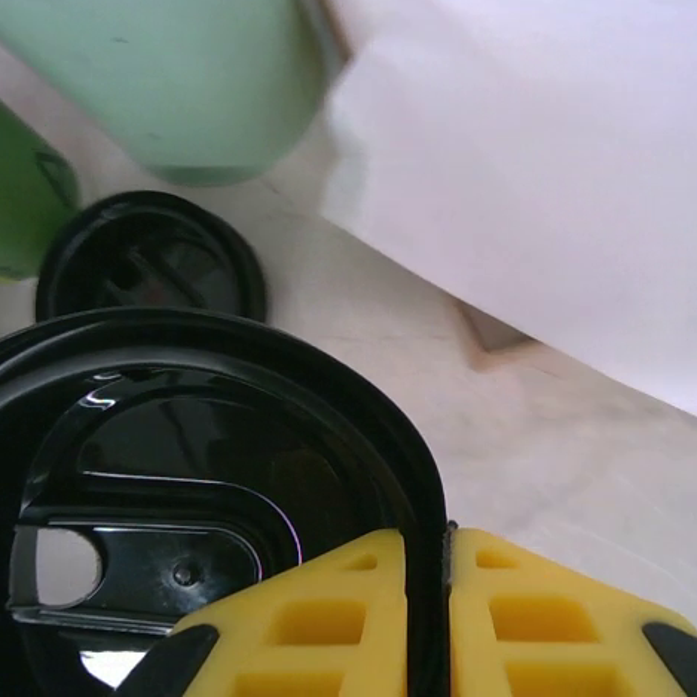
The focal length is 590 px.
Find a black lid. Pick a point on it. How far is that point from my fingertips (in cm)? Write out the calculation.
Where the fingertips would meet: pixel (427, 562), depth ≈ 9.3 cm
Black lid: pixel (143, 247), depth ≈ 23.6 cm
Forward = object depth − fingertip depth = 23.6 − 9.3 = 14.3 cm
Right of the fingertips ≈ -11.3 cm
Down from the fingertips ≈ -7.4 cm
Total distance = √(forward² + right² + down²) = √(14.3² + (-11.3)² + (-7.4)²) = 19.7 cm
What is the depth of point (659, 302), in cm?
19.0
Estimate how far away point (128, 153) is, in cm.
25.3
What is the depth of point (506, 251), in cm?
19.1
